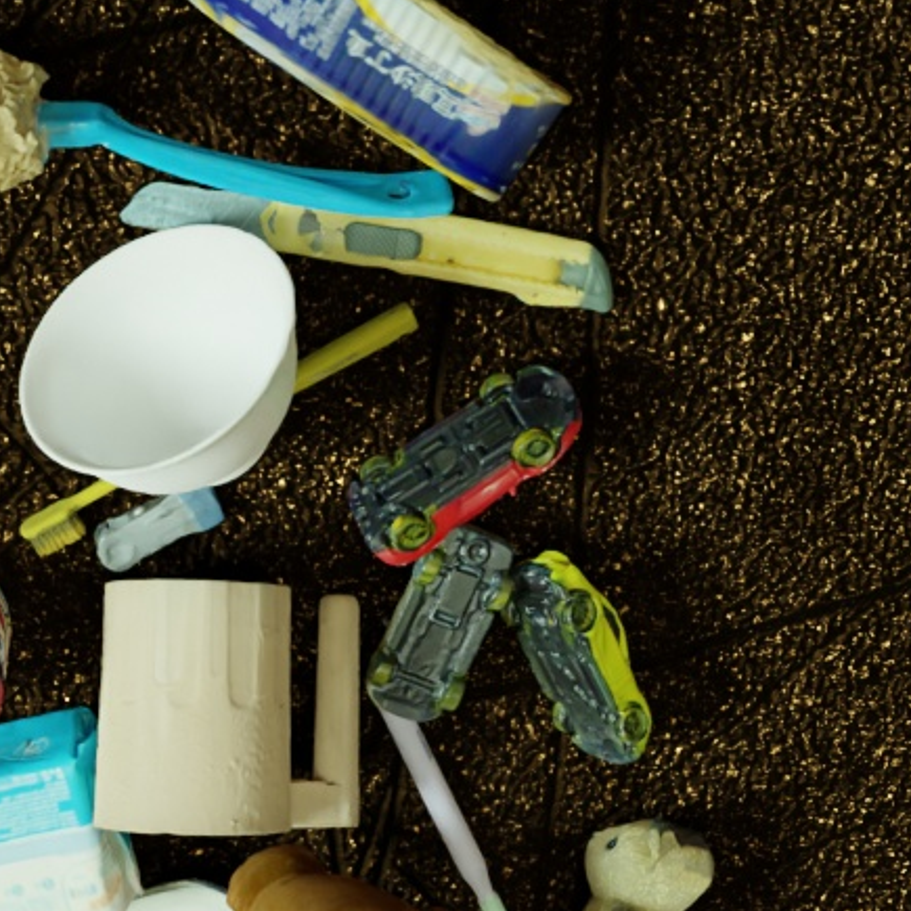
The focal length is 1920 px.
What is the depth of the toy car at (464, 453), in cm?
80.7
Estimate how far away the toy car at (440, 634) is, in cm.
84.1
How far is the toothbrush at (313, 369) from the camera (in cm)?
81.3
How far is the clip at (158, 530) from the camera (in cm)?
82.7
